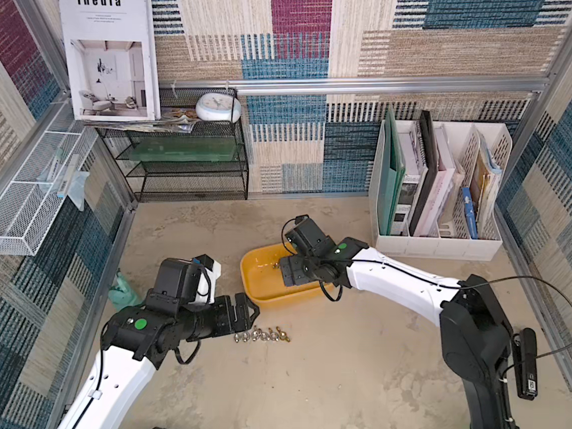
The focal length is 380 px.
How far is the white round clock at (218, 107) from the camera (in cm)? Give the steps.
Opposite edges: (195, 107), (241, 107)
True span ≈ 10.5 cm
Span in the image = 241 − 195 = 46 px
Distance = focal length × true span ÷ span in the image = 380 × 10.5 ÷ 46 = 86.7 cm
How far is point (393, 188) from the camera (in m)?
0.885
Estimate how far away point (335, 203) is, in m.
1.236
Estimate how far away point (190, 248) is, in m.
1.110
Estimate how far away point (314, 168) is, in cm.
119.9
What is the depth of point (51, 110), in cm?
87.8
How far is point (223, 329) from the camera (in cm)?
64.8
